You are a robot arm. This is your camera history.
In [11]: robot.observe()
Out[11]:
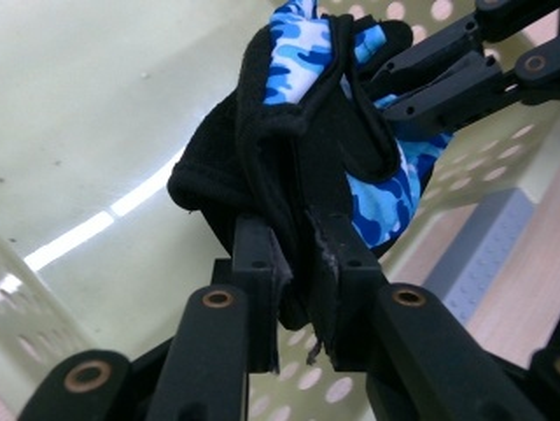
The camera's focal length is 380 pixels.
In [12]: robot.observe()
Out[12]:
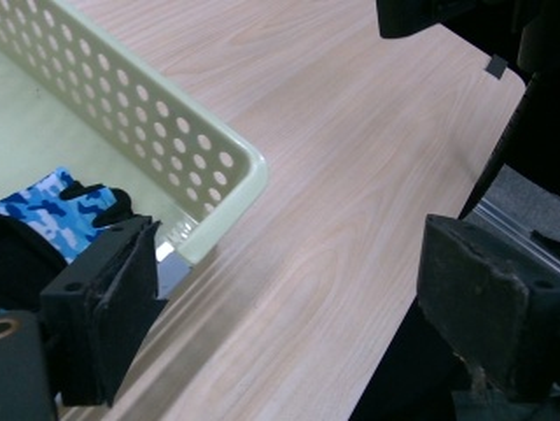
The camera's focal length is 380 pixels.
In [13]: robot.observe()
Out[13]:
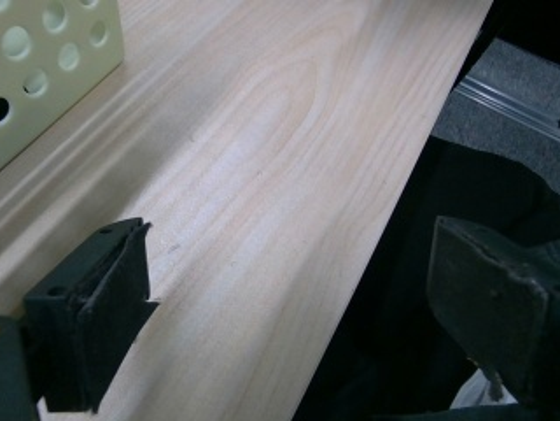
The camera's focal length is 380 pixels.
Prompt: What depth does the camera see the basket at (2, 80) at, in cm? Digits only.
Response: 10.5

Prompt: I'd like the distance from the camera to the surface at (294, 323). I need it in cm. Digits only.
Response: 12.1

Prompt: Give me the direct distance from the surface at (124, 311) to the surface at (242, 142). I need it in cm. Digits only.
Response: 8.9

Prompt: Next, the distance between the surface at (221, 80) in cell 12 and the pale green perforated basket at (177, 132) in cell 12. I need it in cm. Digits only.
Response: 15.3

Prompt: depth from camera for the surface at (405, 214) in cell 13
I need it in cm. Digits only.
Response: 27.2

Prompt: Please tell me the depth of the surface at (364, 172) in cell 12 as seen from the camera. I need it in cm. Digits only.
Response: 32.6

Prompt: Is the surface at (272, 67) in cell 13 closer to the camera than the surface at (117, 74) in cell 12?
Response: yes

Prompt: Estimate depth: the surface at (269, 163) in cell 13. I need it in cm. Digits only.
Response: 14.8

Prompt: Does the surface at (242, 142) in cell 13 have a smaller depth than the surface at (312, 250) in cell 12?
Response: yes

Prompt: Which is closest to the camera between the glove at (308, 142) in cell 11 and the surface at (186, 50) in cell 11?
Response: glove at (308, 142) in cell 11

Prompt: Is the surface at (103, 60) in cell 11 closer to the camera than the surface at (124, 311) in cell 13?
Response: no

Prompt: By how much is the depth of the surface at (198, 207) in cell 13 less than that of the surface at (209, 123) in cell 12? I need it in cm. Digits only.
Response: 5.2

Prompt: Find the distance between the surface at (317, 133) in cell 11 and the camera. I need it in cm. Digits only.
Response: 9.6

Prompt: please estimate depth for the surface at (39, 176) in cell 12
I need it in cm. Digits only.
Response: 23.0

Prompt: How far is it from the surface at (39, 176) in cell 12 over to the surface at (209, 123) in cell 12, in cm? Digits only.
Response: 12.7

